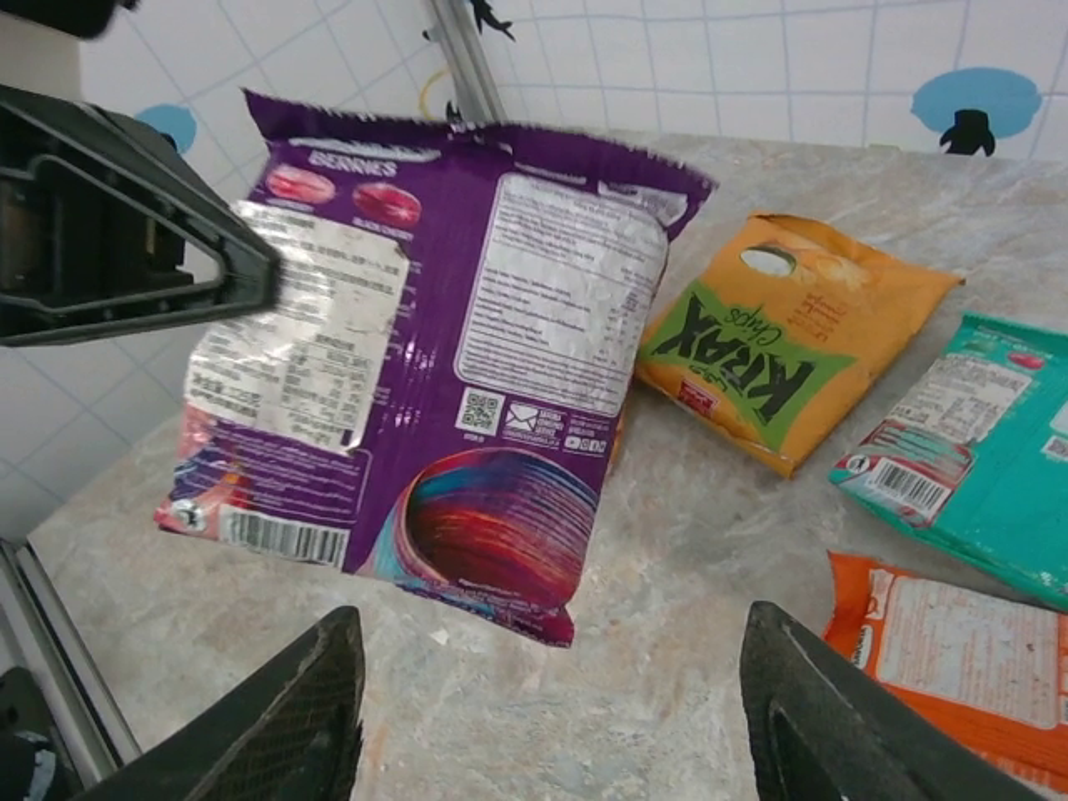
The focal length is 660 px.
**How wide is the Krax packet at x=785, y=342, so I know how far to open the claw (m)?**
0.141

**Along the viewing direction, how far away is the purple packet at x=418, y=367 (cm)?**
17.7

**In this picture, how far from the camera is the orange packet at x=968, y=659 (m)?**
0.270

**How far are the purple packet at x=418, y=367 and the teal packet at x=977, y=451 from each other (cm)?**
29.5

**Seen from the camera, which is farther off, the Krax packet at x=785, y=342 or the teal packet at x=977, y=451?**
Krax packet

